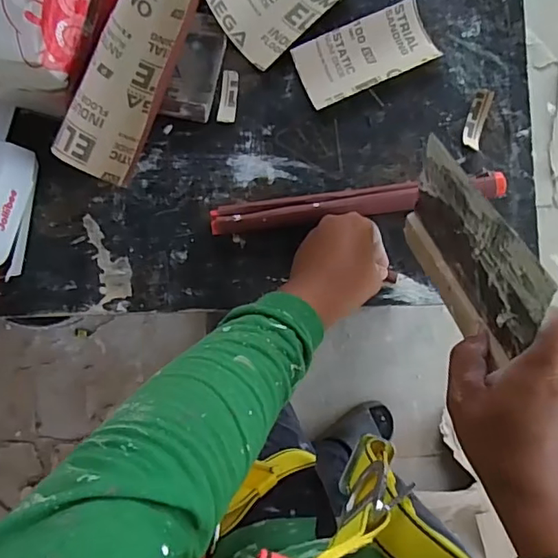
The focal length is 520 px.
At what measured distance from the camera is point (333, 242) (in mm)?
495

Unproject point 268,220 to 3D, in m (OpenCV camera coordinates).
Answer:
(-0.012, -0.064, 0.566)

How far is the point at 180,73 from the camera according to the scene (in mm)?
603

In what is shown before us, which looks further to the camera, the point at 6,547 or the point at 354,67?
the point at 354,67

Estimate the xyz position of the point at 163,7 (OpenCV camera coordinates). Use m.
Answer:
(-0.131, -0.309, 0.591)

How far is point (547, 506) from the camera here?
0.346 m

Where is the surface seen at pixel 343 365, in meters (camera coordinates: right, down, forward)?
(0.167, 0.225, 1.356)

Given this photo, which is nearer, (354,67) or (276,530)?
(276,530)

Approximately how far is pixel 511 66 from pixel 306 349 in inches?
16.73

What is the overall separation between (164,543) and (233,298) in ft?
1.134

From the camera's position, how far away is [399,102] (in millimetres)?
599

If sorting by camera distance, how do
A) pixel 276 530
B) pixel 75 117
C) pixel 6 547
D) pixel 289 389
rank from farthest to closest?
pixel 75 117, pixel 276 530, pixel 289 389, pixel 6 547

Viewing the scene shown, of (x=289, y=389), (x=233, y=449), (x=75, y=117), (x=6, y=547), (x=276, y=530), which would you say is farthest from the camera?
(x=75, y=117)

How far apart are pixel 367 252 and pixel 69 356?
1.078m

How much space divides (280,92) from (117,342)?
93.8cm

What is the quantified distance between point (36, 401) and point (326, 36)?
1.188 meters

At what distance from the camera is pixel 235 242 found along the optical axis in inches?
23.22

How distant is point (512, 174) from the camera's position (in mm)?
586

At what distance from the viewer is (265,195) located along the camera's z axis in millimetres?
592

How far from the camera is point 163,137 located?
1.972ft

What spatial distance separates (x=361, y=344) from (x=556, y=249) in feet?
1.840

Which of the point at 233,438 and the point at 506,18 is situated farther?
the point at 506,18

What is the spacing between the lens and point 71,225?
0.598 metres
